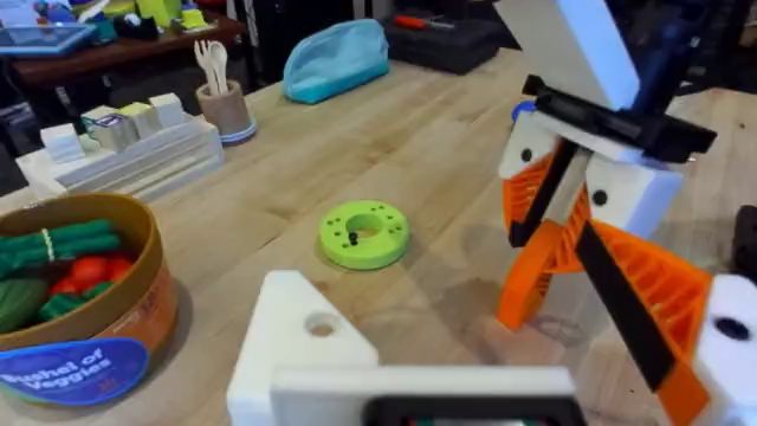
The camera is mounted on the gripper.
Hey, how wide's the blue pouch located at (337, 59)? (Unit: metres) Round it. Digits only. 0.10
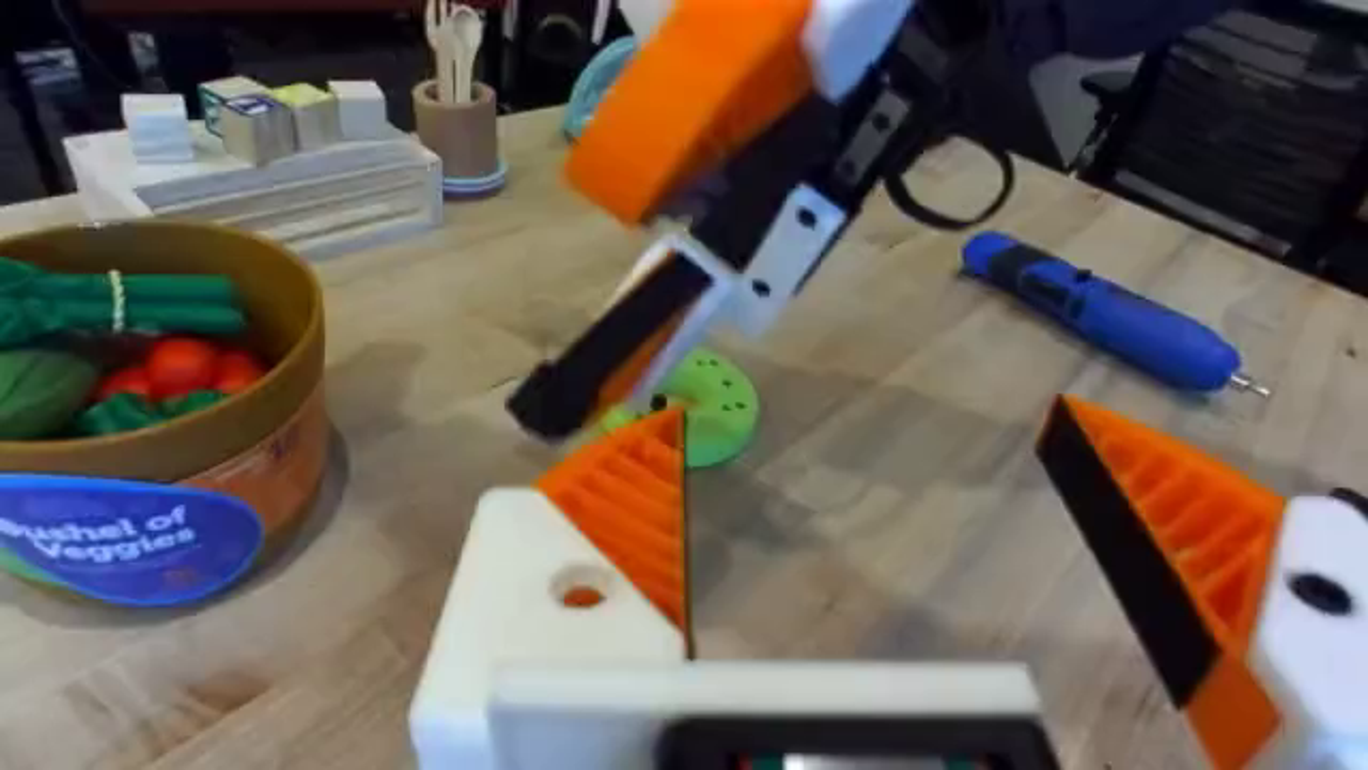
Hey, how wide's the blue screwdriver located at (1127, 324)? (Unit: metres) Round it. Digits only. 0.04
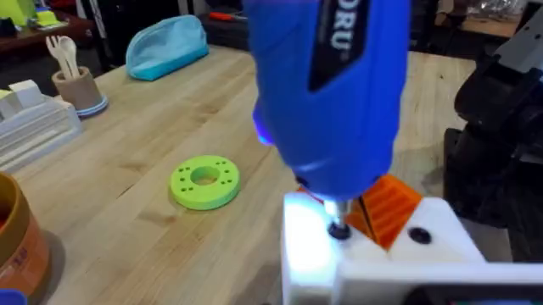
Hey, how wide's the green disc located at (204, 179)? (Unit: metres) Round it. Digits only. 0.09
